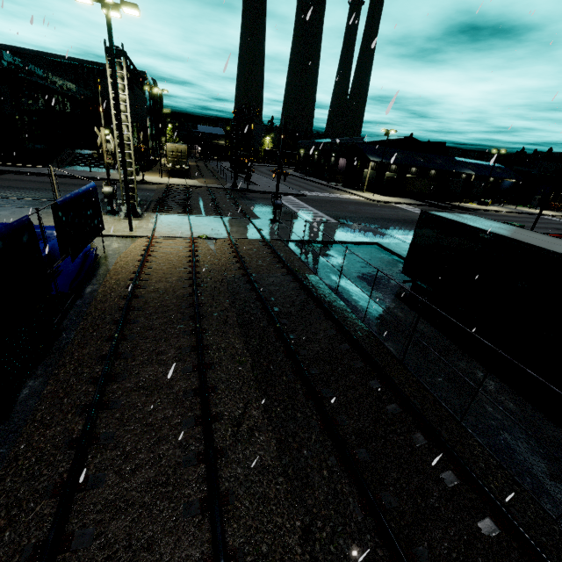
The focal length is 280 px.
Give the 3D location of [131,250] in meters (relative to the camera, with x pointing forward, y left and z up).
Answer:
(13.51, 7.20, 1.46)

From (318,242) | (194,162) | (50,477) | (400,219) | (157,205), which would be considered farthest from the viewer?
(194,162)

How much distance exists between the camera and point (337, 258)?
56.4ft

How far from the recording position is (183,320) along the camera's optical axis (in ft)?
28.3

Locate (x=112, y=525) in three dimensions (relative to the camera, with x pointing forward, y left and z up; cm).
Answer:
(400, 239, -348)

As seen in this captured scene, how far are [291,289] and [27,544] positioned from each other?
924 centimetres

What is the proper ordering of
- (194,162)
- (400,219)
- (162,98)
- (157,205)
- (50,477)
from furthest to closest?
1. (162,98)
2. (194,162)
3. (400,219)
4. (157,205)
5. (50,477)

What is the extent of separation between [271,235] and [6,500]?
1588 cm

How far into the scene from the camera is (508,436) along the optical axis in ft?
21.2

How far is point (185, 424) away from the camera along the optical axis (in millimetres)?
5520

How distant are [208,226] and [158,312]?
426 inches

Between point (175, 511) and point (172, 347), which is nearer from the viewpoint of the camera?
point (175, 511)

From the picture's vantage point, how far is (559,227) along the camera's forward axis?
40844 mm

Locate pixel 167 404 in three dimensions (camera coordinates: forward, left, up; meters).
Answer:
(5.90, 2.39, -2.59)

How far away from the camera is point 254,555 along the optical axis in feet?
12.7

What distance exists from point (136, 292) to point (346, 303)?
25.7 feet

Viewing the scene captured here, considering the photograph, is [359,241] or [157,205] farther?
[157,205]

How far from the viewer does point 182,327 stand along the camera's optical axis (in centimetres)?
831

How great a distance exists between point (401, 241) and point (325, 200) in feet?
60.9

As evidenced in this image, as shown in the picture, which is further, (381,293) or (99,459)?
(381,293)

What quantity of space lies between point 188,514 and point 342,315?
7267 mm

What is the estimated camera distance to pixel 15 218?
15484 millimetres

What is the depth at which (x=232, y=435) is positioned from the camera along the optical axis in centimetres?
512
